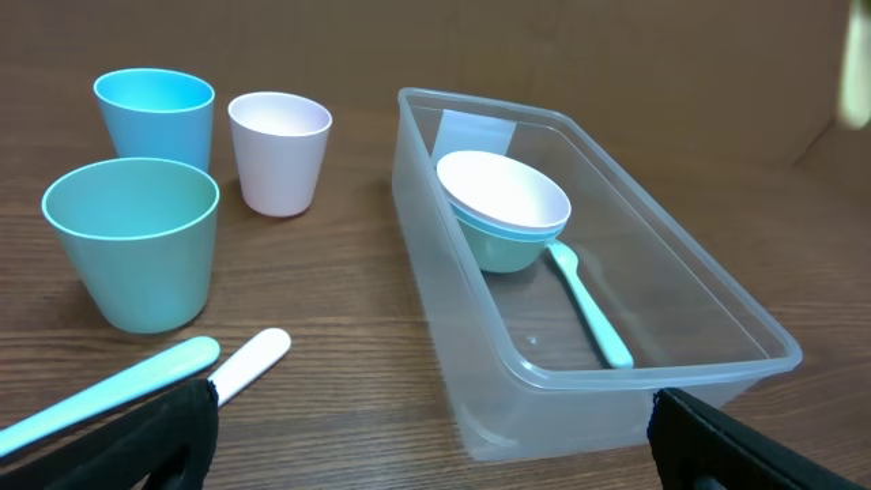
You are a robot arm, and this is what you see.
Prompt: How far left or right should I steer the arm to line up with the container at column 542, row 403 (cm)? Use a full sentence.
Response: Compared with the fingertips, the container at column 542, row 403 sits off to the side by 4.8 cm right.

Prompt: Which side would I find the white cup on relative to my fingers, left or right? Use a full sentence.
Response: Relative to the gripper, the white cup is on the left.

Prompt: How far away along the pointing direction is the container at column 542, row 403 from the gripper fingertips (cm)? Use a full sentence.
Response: Along the tool axis, the container at column 542, row 403 sits beyond the tool tip by 7.5 cm.

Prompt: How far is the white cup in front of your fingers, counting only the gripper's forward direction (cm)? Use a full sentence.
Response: Along the tool axis, the white cup sits beyond the tool tip by 30.8 cm.

